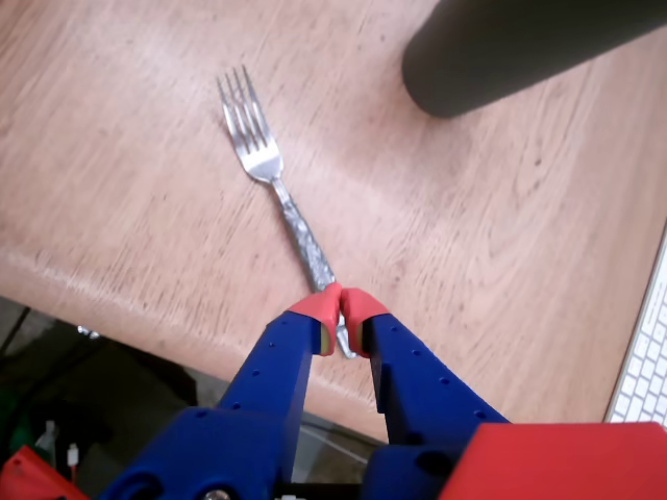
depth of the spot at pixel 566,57 9.8 inches
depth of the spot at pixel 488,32 10.2 inches
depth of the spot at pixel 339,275 12.4 inches
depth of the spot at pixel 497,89 11.5 inches
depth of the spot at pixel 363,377 12.6 inches
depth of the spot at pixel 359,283 12.7 inches
